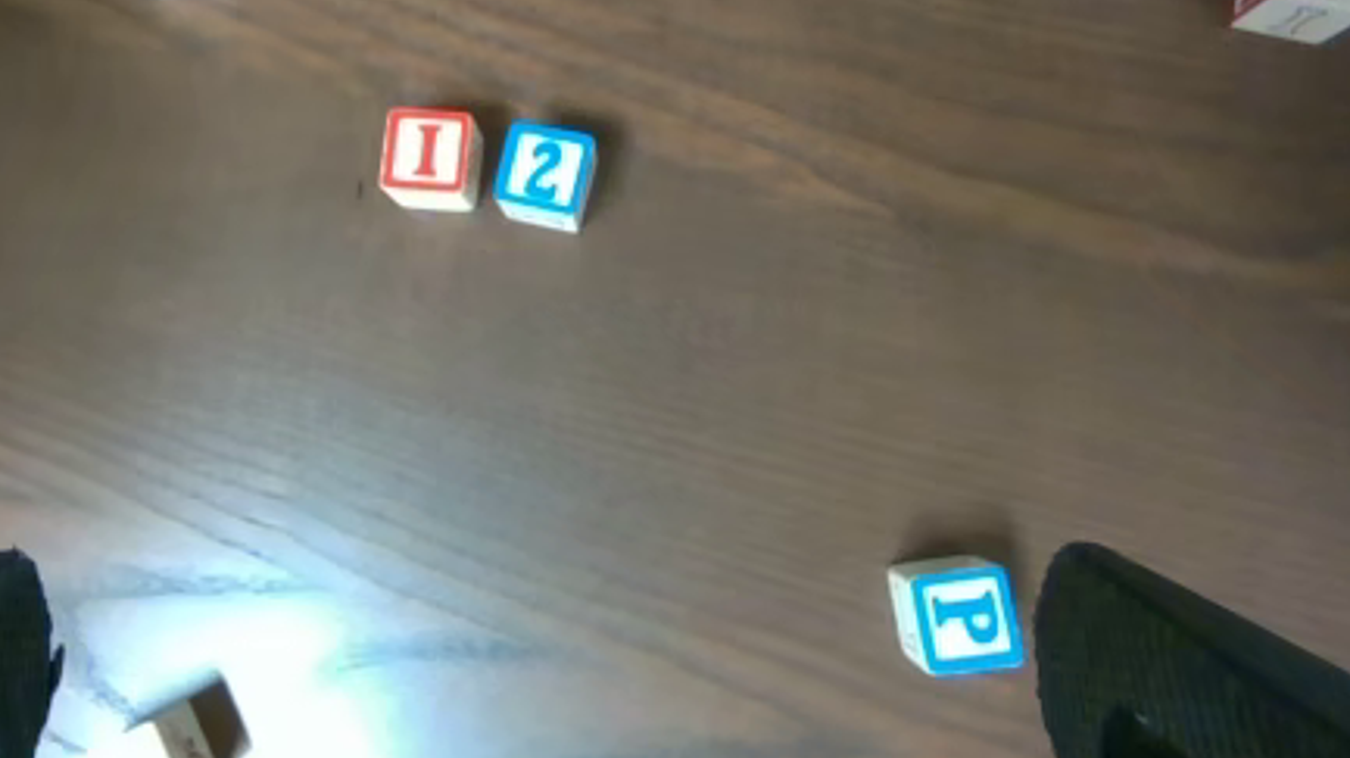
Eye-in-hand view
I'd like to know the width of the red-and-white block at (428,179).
About 3.5cm across.

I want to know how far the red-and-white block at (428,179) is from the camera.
Roughly 35.5cm.

